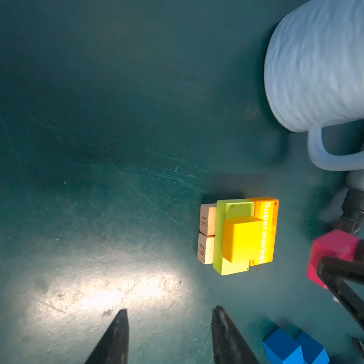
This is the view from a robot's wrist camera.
the orange cube at pixel (243, 240) distance to camera - 0.160 m.
the orange cube at pixel (243, 240) horizontal side vs hand - Right.
the yellow-green bar at pixel (235, 208) camera depth - 0.170 m.
